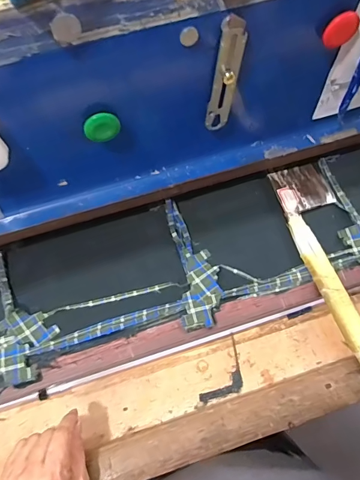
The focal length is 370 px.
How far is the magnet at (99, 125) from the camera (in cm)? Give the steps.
Edge pixels: (83, 127), (121, 127)
Real size across the line of sight: about 4.2 cm
Size in pixels = 121 - 83 = 38 px
Distance from the camera = focal length * real size / size in pixels = 370 * 4.2 / 38 = 40.9 cm
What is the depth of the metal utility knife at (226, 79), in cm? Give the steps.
Edge pixels: (236, 14), (216, 130)
Real size across the line of sight: about 13.0 cm
Size in pixels = sqrt((236 - 216)^2 + (130 - 14)^2) = 118 px
Distance from the camera = focal length * real size / size in pixels = 370 * 13.0 / 118 = 40.8 cm
